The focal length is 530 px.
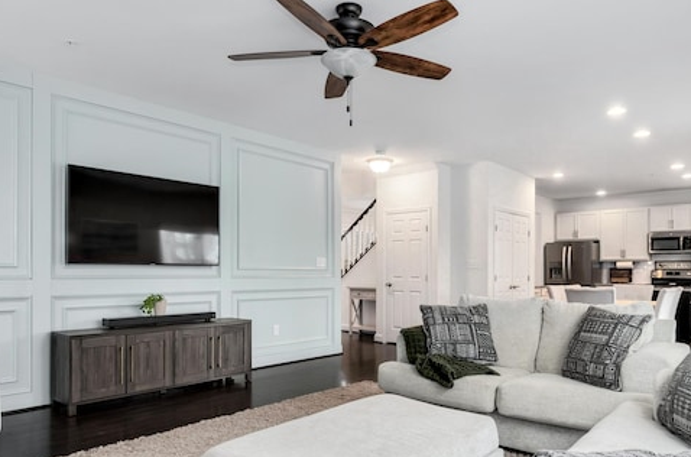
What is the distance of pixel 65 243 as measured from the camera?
4178mm

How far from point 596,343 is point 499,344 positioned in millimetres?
731

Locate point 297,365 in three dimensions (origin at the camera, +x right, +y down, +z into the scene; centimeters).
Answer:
(-53, 150, 571)

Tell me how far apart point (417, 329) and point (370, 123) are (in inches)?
97.7

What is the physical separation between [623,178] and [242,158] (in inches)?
242

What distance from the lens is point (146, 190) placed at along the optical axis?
4.65 metres

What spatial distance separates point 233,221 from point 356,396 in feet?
7.44

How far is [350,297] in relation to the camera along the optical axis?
346 inches

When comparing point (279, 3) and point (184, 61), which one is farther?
point (184, 61)

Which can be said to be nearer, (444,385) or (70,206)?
(444,385)

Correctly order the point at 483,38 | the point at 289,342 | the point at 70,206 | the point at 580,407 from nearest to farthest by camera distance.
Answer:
1. the point at 580,407
2. the point at 483,38
3. the point at 70,206
4. the point at 289,342

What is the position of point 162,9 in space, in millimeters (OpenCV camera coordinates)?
(-1042, -1245, 3120)

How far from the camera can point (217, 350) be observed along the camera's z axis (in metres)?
4.69

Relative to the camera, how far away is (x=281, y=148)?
5.98 meters

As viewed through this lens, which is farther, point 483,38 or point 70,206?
point 70,206

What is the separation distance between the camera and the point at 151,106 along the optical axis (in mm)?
4844

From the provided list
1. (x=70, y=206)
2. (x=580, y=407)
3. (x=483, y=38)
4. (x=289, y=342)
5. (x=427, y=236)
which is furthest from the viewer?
(x=427, y=236)

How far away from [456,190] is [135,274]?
4390 mm

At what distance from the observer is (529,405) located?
2.78 m

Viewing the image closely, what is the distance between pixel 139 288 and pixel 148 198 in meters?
0.79

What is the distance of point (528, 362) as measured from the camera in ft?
11.2

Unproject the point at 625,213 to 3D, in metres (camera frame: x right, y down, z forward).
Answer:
(5.20, -0.28, 9.65)

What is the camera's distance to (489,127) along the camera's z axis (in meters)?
5.50
